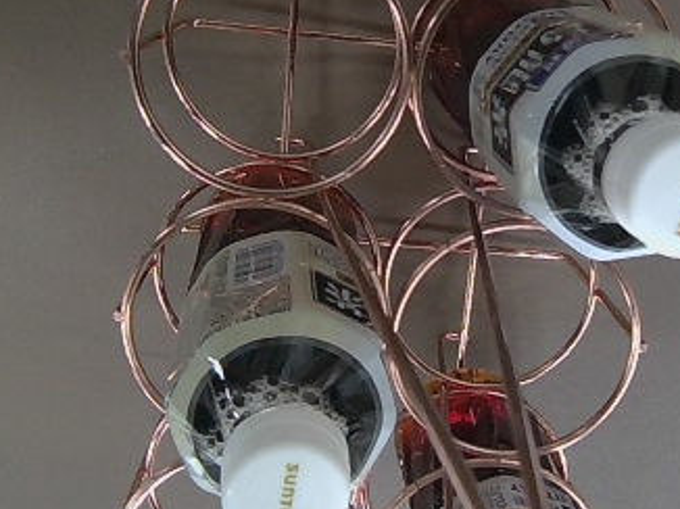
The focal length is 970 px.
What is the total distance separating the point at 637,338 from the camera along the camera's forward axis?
432mm

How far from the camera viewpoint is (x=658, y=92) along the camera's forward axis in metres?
0.243

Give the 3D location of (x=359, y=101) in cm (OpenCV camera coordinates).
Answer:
(0.9, -6.7, 42.4)

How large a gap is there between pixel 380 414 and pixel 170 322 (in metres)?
0.205

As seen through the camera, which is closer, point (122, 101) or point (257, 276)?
point (257, 276)

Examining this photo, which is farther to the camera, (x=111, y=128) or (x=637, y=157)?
(x=111, y=128)

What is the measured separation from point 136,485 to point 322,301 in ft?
0.799

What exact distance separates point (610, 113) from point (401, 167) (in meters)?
0.193

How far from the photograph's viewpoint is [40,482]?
20.19 inches

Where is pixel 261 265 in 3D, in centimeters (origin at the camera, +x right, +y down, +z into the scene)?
(-2.6, 0.4, 33.5)

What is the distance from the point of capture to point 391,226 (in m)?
0.443

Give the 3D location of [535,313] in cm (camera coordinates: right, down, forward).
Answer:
(9.1, 2.8, 45.1)

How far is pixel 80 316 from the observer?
0.477 meters

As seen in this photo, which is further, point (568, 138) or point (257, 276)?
point (257, 276)

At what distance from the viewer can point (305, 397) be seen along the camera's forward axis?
0.265 m

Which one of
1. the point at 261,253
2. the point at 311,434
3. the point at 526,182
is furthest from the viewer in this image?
the point at 261,253

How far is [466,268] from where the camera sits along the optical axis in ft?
1.465

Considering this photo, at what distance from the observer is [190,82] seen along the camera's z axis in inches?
16.97

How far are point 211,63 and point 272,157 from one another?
49mm

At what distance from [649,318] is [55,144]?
0.283 m

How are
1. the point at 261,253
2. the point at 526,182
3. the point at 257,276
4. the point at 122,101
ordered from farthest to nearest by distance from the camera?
the point at 122,101, the point at 261,253, the point at 257,276, the point at 526,182

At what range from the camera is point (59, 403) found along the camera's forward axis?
1.626 feet

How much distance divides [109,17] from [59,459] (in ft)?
0.731
